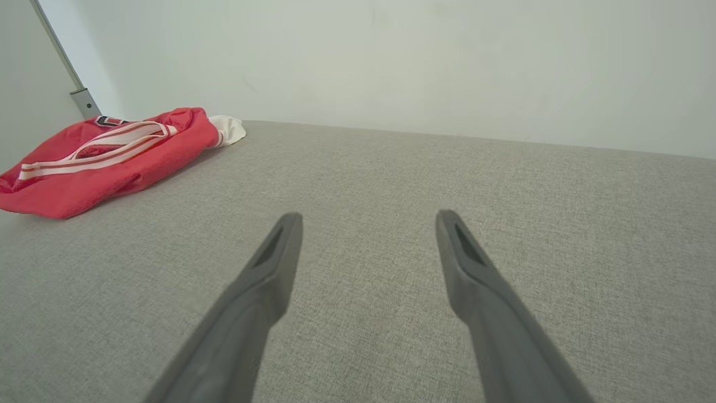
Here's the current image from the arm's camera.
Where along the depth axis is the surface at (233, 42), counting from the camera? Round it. 73 cm.
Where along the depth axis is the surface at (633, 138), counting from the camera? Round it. 45 cm.
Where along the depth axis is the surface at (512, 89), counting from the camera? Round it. 50 cm.
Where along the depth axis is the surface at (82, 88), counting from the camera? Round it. 103 cm.
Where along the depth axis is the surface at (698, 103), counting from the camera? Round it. 39 cm.
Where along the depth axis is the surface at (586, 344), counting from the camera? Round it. 15 cm.
